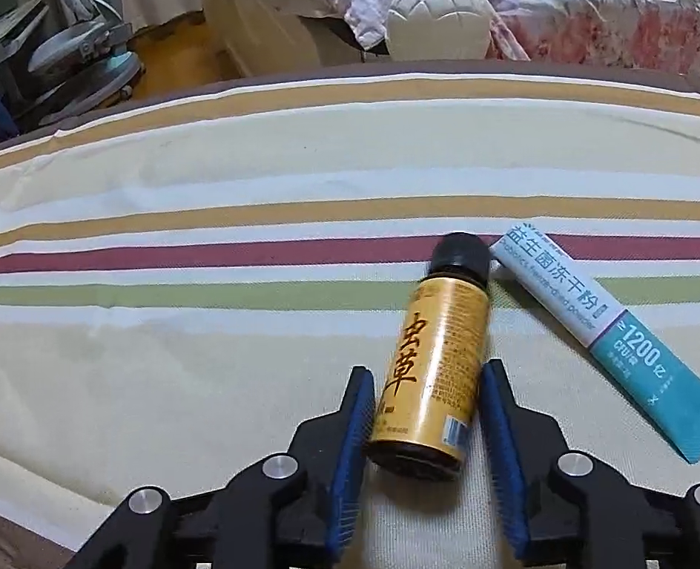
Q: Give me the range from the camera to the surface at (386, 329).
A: 140 mm
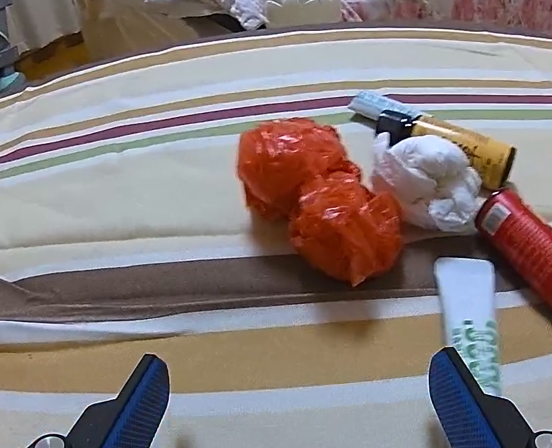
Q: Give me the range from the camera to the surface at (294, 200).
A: 154 mm
